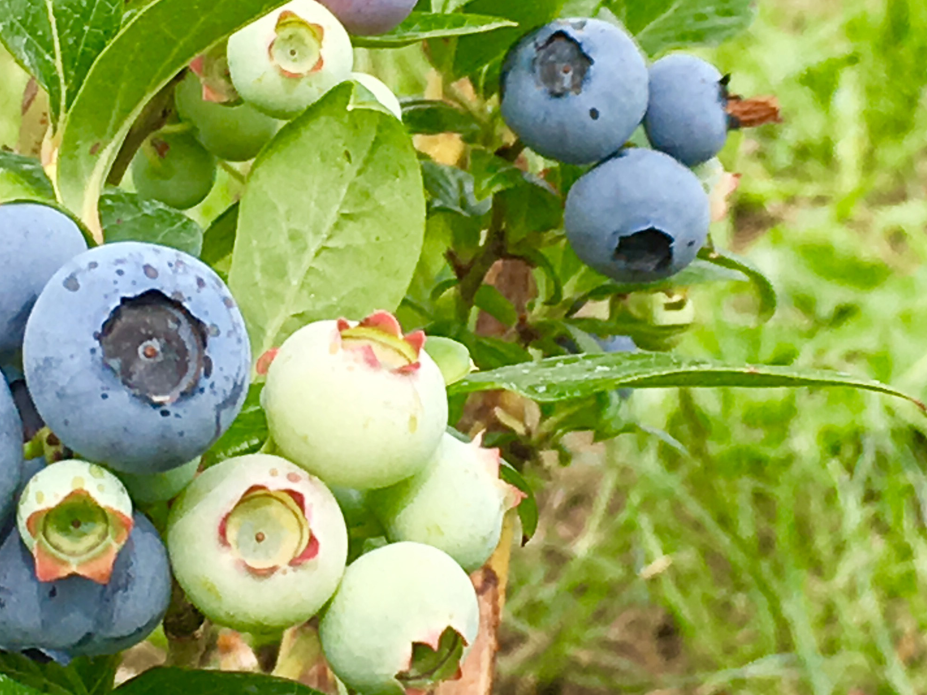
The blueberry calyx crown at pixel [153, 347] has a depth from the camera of 17 centimetres.
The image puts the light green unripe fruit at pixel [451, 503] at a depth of 19 centimetres.
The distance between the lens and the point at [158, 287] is 17 centimetres.
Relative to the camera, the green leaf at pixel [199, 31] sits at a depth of 19 centimetres.
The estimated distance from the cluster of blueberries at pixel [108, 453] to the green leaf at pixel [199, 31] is 3 centimetres.
